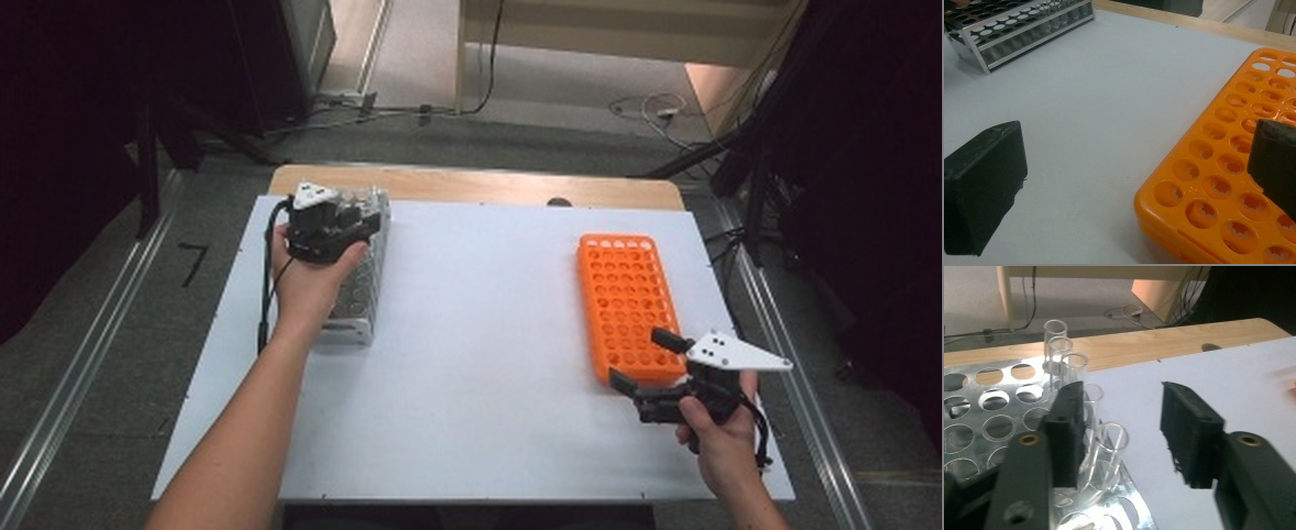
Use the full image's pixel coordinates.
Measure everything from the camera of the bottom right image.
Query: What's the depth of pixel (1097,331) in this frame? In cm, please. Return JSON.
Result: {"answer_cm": 164.0}
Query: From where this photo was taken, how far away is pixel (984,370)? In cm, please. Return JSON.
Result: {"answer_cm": 16.4}
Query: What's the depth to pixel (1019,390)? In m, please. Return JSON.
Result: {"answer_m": 0.158}
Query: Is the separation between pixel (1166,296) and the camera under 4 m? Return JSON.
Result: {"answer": true}
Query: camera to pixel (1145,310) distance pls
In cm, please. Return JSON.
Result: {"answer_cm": 201.9}
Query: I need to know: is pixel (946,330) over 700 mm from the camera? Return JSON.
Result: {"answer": true}
